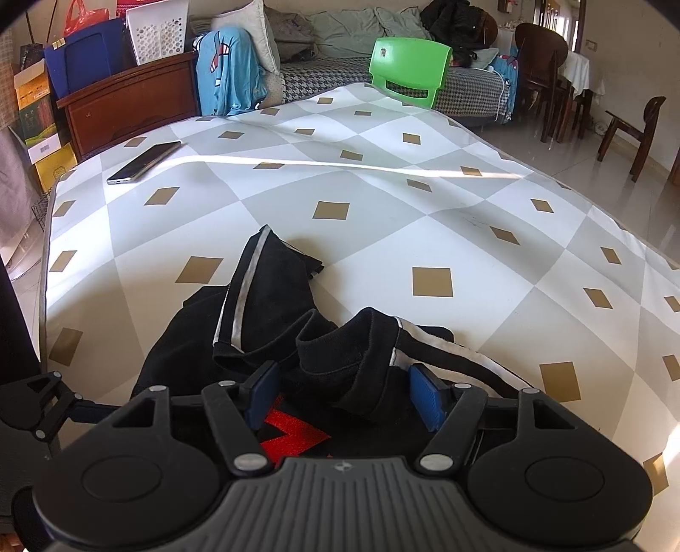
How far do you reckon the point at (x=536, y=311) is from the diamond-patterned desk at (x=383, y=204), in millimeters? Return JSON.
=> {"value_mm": 246}
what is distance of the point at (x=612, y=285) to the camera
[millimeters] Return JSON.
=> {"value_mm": 359}
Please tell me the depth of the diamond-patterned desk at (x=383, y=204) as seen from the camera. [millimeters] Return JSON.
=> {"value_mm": 425}
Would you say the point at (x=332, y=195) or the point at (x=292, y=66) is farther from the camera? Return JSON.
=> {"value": "point at (x=292, y=66)"}
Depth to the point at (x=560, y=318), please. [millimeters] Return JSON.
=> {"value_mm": 286}
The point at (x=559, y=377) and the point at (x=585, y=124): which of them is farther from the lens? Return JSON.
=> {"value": "point at (x=585, y=124)"}
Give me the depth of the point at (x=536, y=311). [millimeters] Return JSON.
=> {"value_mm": 293}
